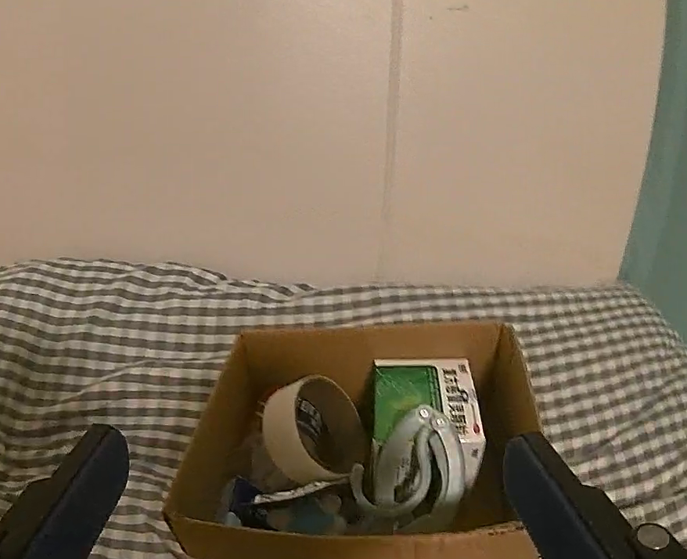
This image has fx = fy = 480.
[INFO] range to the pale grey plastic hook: 0.289 m.
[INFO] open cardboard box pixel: (358,553)
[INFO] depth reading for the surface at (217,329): 0.467 m.
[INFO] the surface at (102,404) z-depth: 0.406 m.
